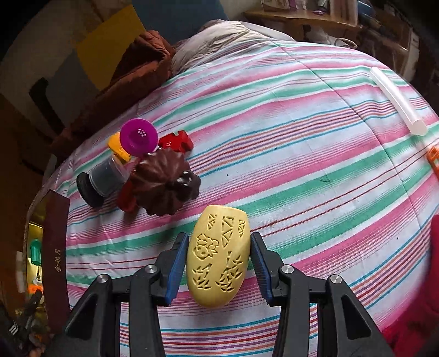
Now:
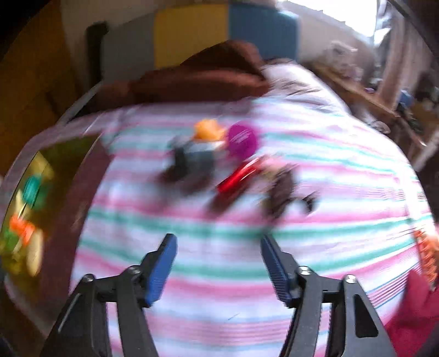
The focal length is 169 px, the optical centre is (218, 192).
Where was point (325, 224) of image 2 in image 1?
[252, 195]
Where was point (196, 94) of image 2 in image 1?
[112, 109]
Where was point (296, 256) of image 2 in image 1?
hidden
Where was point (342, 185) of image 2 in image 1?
[280, 126]
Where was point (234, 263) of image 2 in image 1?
hidden
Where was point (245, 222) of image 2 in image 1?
[150, 225]
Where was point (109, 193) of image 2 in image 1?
[71, 234]
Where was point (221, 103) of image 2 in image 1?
[137, 103]
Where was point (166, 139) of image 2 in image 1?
hidden
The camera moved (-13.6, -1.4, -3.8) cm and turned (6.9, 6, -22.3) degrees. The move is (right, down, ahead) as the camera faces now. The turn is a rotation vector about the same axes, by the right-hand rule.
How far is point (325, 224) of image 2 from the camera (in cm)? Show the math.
In image 1: (252, 195)
Lens distortion: too large to triangulate
Estimated depth ≈ 19.3 cm
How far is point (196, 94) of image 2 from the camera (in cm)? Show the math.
In image 1: (112, 109)
Lens distortion: too large to triangulate
Estimated depth ≈ 33.3 cm
